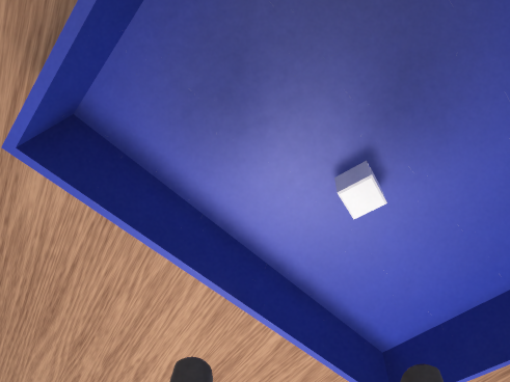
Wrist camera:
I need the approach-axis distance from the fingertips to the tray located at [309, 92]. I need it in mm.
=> 111 mm
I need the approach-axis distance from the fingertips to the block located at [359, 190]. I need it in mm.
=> 91 mm
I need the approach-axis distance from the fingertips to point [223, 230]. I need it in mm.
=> 111 mm
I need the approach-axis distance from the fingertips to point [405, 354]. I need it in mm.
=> 99 mm
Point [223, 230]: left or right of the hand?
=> Left
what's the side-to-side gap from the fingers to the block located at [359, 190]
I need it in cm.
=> 2.9 cm to the right
